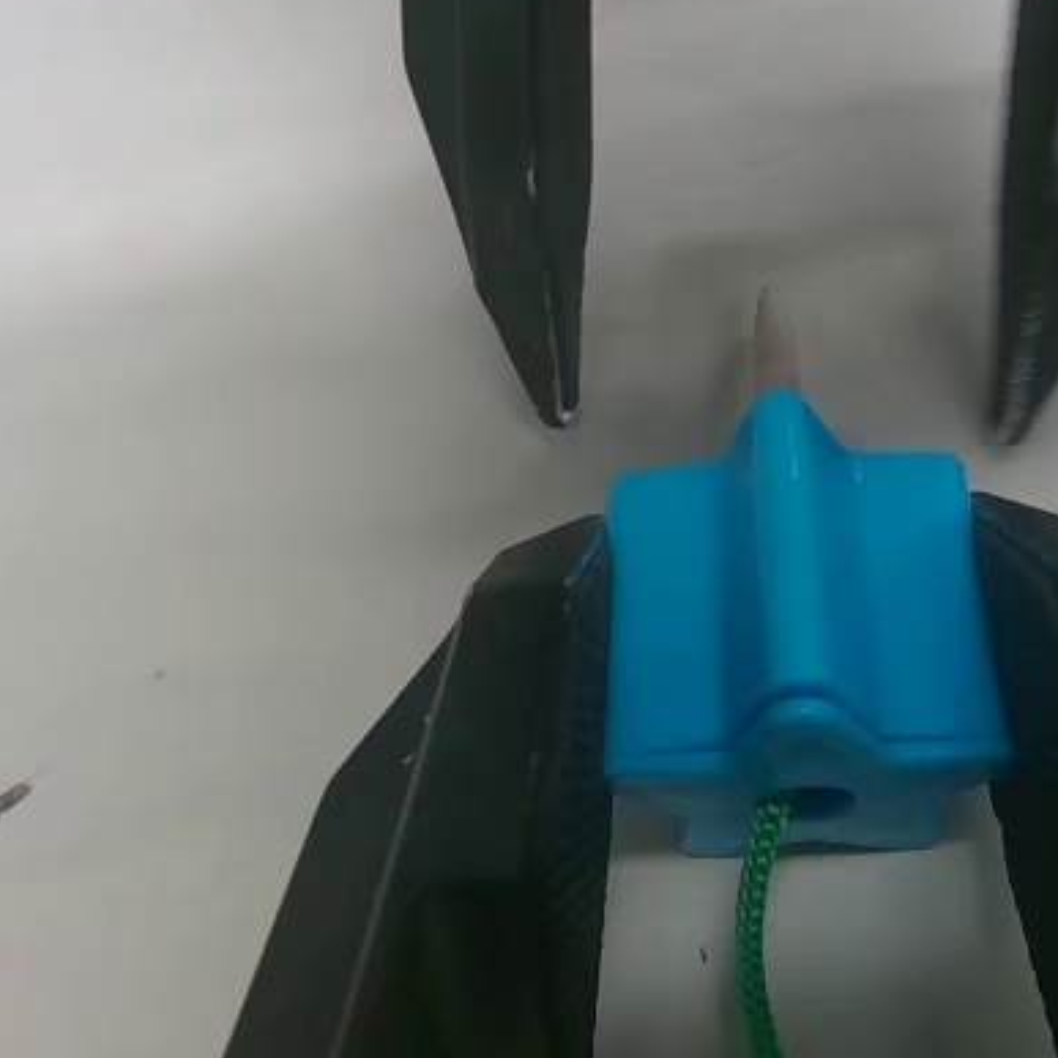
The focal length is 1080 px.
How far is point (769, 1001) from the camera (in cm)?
9.1
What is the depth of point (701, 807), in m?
0.085
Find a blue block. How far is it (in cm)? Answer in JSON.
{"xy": [802, 624], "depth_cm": 7.6}
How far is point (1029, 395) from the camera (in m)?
0.111
